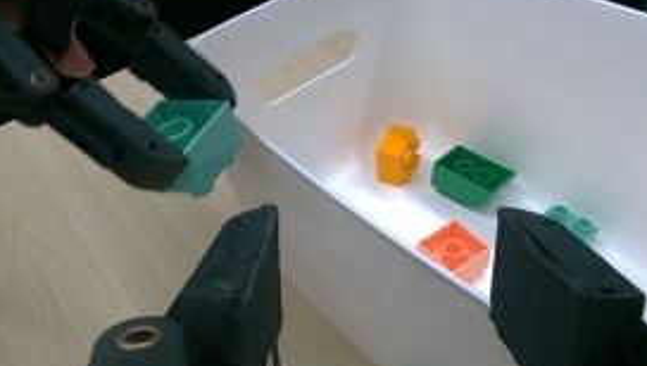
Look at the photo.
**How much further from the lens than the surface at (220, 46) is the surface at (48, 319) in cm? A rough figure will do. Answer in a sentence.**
The difference in camera distance, the surface at (48, 319) minus the surface at (220, 46), is 6cm.

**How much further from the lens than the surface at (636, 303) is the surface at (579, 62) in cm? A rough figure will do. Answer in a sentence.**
The difference in camera distance, the surface at (579, 62) minus the surface at (636, 303), is 22cm.

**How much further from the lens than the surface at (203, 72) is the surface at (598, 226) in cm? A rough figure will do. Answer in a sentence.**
The difference in camera distance, the surface at (598, 226) minus the surface at (203, 72), is 12cm.

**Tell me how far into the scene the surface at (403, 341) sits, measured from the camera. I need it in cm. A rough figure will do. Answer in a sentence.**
The range from the camera to the surface at (403, 341) is 22cm.

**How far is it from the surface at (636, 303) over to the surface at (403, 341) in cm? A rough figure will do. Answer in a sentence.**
The distance from the surface at (636, 303) to the surface at (403, 341) is 16cm.

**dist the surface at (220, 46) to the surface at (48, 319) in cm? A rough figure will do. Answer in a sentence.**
The real-world distance between the surface at (220, 46) and the surface at (48, 319) is approximately 21cm.

